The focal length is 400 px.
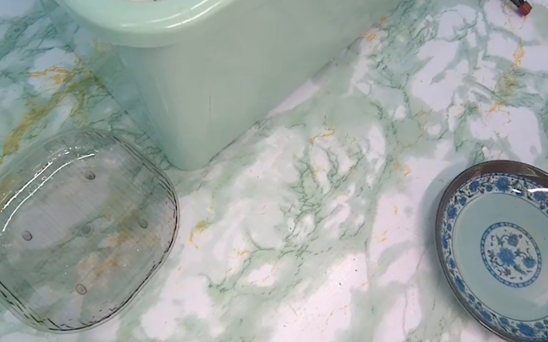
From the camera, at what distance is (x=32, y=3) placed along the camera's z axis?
41.7 centimetres

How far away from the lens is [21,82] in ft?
1.238

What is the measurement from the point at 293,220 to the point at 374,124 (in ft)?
0.411

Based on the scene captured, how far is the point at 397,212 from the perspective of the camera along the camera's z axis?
365 millimetres

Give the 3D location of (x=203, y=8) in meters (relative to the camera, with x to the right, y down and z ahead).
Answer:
(-0.032, -0.067, 0.186)

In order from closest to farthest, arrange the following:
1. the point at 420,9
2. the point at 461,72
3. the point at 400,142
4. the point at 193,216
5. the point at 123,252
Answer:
1. the point at 123,252
2. the point at 193,216
3. the point at 400,142
4. the point at 461,72
5. the point at 420,9

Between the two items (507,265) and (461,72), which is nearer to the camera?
(507,265)

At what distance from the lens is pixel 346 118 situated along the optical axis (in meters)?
0.402

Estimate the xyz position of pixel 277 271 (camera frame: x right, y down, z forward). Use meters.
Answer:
(0.003, 0.079, 0.330)

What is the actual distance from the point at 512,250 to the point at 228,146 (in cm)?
26.5

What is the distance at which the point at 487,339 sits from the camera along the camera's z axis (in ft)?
1.070

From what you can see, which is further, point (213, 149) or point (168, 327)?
point (213, 149)

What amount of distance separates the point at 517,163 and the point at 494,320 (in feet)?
0.457

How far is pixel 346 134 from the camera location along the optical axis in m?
0.394

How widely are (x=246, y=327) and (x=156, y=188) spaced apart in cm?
13.4

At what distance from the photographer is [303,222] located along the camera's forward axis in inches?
13.83

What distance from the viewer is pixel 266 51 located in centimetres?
28.5

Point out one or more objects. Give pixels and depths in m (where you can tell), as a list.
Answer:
- red-tipped cable (525,9)
- blue-white plate (522,255): 0.356 m
- mint-green plastic bin (228,56): 0.250 m
